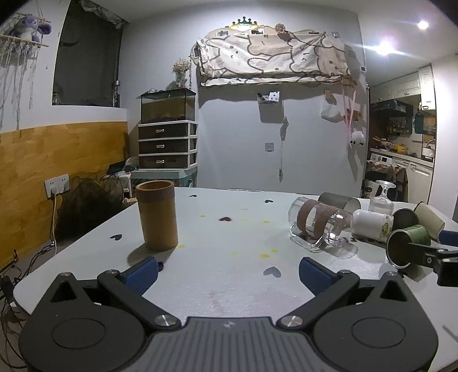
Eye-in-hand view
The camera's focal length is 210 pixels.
Prompt: Left or right: which direction should I push the white cup at (372,225) to close its gap with the photo's centre line?
Response: Left

Prompt: Counting objects from the left edge of the photo, would the tan cup at (155,195) be counted before the white cup at (372,225)?
Response: Yes

